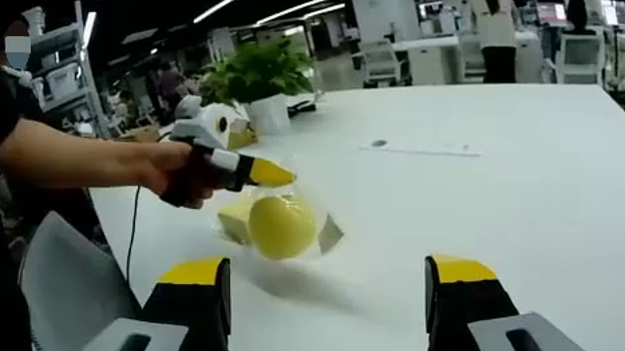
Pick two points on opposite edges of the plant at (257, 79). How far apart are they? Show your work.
Physical size ≈ 18.4 cm
Opposite edges: (254, 44), (259, 100)
Size in the image = √((259 - 254)² + (100 - 44)²) = 56 px
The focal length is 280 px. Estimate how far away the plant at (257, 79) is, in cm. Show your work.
Distance = focal length · physical size / size in the image = 280 · 18.4 / 56 = 92.0 cm
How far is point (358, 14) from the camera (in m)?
5.43
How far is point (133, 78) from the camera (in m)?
4.69
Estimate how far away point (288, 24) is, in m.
5.29
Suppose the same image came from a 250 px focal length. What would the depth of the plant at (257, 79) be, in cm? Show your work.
Distance = focal length · physical size / size in the image = 250 · 18.4 / 56 = 82.1 cm
